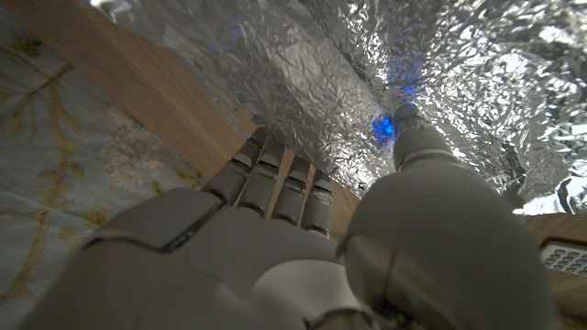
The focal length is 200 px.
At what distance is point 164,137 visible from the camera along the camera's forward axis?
1.292ft

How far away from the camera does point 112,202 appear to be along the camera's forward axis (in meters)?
0.345

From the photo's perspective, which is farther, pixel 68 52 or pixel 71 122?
pixel 71 122

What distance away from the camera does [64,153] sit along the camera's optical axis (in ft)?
0.988

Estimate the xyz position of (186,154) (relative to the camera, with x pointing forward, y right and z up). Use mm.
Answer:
(428, -232, 35)

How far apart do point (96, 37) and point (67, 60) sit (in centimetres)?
14.2

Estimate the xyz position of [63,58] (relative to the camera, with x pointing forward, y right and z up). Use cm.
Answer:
(29.5, -33.8, 15.3)

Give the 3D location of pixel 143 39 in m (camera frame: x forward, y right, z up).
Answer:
(0.195, -0.147, 0.117)

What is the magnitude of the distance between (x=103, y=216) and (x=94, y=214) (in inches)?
0.47

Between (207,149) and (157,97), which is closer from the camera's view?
(157,97)

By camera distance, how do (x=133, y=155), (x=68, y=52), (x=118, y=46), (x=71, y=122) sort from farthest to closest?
(x=133, y=155)
(x=71, y=122)
(x=68, y=52)
(x=118, y=46)

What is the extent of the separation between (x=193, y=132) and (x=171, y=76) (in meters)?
0.108

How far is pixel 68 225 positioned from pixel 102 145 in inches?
4.78

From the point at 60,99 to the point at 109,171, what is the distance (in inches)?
4.42

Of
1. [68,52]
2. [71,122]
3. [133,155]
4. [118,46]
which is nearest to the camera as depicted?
[118,46]

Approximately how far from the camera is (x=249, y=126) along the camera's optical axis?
0.802ft

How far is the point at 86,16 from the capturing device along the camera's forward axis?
0.656ft

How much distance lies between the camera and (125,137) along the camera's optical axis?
14.30 inches

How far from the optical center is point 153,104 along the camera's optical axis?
0.989ft

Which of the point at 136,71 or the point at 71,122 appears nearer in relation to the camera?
the point at 136,71

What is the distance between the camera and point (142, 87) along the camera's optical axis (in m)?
0.271

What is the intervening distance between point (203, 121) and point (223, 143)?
0.144 ft

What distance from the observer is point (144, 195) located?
0.384 meters
